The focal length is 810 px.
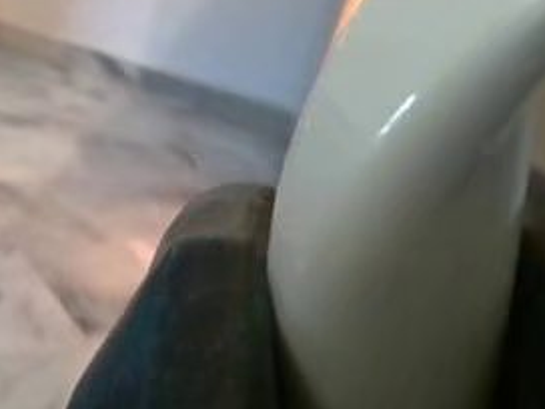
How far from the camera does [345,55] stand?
0.212ft

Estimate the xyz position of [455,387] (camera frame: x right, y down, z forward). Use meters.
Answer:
(0.015, 0.015, 0.066)

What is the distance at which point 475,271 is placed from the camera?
0.063 meters

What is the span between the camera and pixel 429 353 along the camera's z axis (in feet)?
0.210

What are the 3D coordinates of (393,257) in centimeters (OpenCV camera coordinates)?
(0.9, 0.4, 6.0)

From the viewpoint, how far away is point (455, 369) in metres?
0.066

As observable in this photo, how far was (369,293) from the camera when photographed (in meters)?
0.062

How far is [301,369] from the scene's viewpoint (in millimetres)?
66

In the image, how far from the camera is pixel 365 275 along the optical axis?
0.200 ft

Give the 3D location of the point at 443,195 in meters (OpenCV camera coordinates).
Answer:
(0.012, -0.001, 0.059)

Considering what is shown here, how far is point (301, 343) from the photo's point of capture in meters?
0.065

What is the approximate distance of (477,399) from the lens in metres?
0.068
